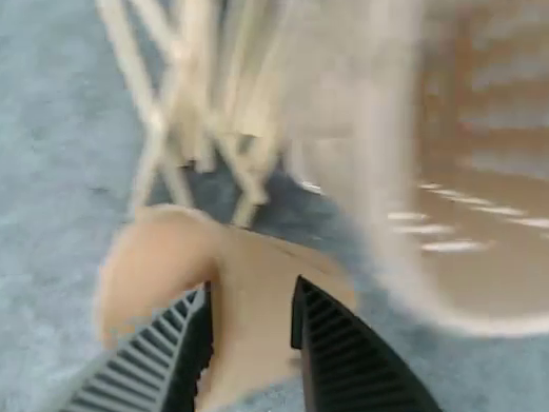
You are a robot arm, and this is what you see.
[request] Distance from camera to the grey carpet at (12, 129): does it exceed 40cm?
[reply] No.
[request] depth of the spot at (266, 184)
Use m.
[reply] 0.204
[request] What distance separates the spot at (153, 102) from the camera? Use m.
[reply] 0.197
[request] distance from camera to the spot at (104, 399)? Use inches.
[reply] 3.3
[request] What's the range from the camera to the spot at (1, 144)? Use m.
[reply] 0.210
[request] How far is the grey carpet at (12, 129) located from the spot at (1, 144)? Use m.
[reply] 0.010
